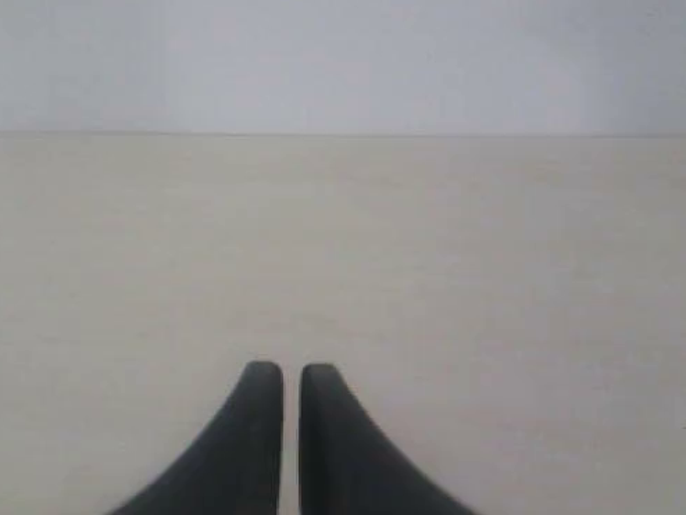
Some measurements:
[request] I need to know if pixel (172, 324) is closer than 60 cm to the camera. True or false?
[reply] True.
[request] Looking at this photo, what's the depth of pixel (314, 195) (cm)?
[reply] 57.0 cm.
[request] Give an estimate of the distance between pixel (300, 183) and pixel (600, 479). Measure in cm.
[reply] 34.3 cm.
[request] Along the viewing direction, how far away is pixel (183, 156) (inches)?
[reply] 25.2 in.
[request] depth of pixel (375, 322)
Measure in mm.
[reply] 430 mm.
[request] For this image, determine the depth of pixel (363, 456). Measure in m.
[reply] 0.085 m.
